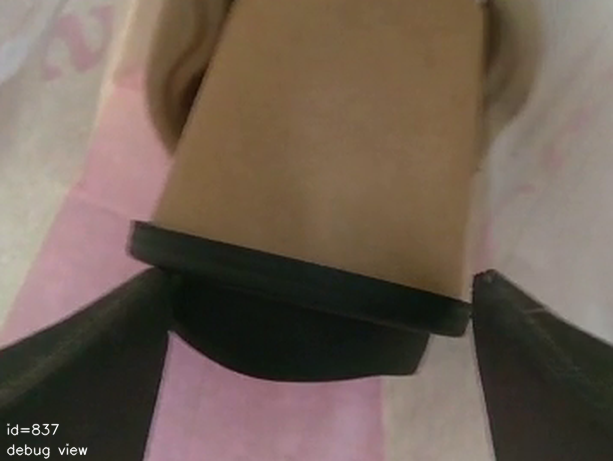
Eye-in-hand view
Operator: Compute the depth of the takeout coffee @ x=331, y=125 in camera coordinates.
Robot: The depth is 14.7 cm.
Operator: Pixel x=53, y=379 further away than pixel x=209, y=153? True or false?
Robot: False
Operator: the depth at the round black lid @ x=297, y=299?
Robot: That's 13.4 cm.
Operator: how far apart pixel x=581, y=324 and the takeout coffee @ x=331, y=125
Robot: approx 14.1 cm
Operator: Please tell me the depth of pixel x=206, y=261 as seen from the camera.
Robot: Close to 13.4 cm.
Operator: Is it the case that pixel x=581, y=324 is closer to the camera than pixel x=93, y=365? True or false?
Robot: False
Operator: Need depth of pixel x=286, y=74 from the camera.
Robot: Pixel x=286, y=74 sits about 15.0 cm away.
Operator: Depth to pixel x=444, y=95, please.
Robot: Close to 15.7 cm.
